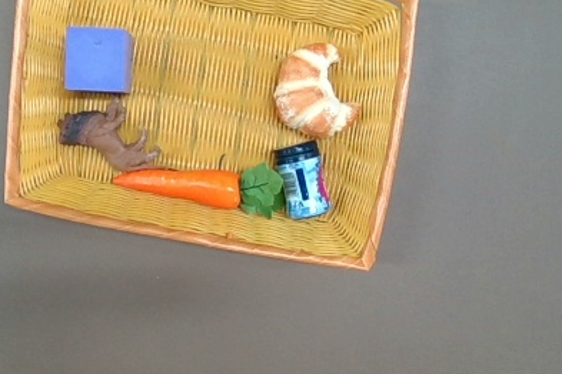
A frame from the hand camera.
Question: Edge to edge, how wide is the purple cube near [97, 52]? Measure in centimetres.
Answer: 6.5 centimetres

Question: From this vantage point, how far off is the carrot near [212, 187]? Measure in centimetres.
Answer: 59.9 centimetres

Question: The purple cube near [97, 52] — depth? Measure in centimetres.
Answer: 55.0 centimetres

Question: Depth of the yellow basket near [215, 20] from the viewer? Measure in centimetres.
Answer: 60.1 centimetres

